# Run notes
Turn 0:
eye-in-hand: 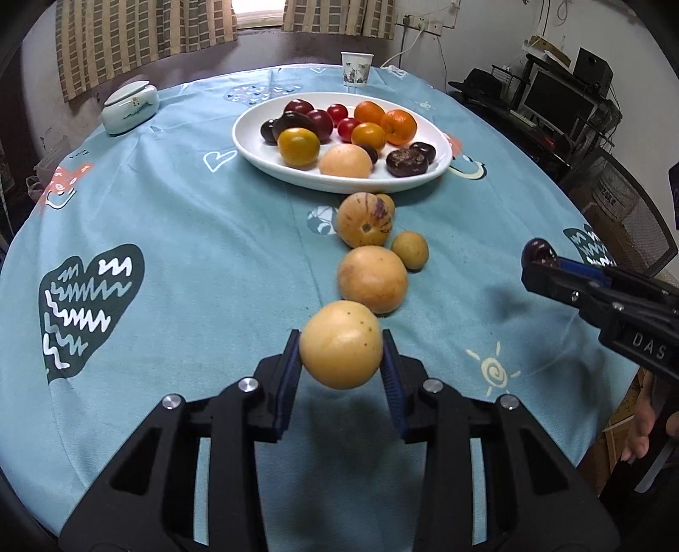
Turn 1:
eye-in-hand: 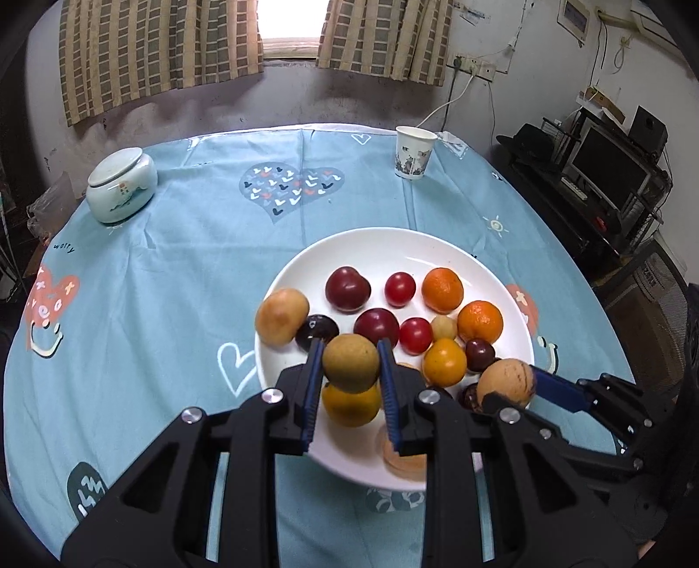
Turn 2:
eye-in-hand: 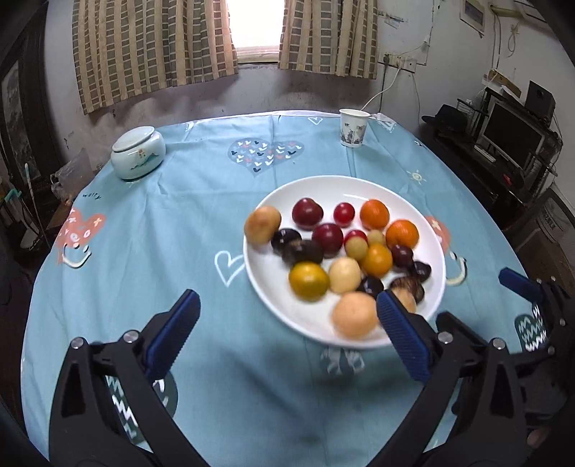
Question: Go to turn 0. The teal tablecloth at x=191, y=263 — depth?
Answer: The camera is 17.6 centimeters from the teal tablecloth at x=191, y=263.

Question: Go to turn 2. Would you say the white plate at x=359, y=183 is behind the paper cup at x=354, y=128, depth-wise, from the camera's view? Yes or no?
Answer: no

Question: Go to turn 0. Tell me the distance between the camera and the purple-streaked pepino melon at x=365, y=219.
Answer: Depth: 17.7 centimeters.

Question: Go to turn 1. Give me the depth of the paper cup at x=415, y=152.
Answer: Its depth is about 39.9 centimeters.

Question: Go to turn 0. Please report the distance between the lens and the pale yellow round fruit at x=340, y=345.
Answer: The depth is 9.4 centimeters.

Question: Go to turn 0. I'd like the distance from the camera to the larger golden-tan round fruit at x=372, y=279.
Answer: Estimated at 14.9 centimeters.

